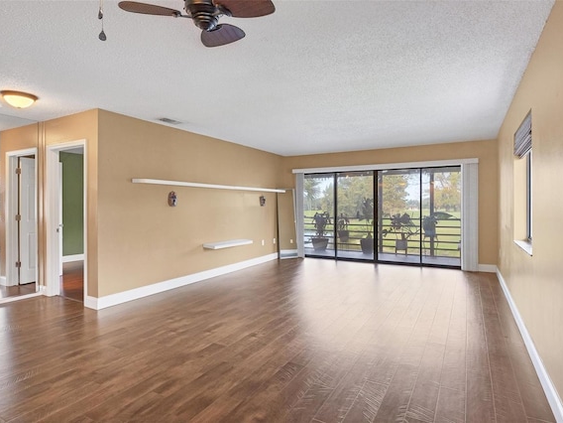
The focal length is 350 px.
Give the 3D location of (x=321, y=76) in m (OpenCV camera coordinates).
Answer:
(0.40, -1.34, 3.47)

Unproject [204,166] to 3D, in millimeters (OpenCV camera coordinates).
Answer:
(-1395, -819, 6313)

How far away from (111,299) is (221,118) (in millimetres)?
2922

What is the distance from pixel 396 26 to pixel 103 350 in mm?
3661

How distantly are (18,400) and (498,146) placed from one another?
24.4 ft

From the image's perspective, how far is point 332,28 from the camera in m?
2.53

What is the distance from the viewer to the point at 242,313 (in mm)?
4263

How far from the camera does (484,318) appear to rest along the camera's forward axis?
3.99 metres

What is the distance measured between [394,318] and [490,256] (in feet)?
12.5

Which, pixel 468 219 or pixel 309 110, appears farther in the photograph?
pixel 468 219

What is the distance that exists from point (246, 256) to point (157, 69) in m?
4.77

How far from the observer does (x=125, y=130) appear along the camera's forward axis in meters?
4.87

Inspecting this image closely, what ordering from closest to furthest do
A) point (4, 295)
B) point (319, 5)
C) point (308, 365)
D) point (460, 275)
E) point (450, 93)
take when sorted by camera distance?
1. point (319, 5)
2. point (308, 365)
3. point (450, 93)
4. point (4, 295)
5. point (460, 275)

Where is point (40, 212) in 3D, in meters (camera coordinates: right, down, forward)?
(-3.59, 0.02, 5.18)

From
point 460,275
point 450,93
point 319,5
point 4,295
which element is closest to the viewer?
point 319,5

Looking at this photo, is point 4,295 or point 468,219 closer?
point 4,295

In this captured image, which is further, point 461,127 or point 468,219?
point 468,219

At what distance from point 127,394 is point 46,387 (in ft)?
2.14

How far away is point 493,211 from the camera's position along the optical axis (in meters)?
6.63

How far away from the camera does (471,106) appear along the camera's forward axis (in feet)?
14.8

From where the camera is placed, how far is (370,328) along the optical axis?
3.71 meters

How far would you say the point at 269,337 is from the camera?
11.5 ft

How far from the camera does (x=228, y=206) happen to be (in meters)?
6.91
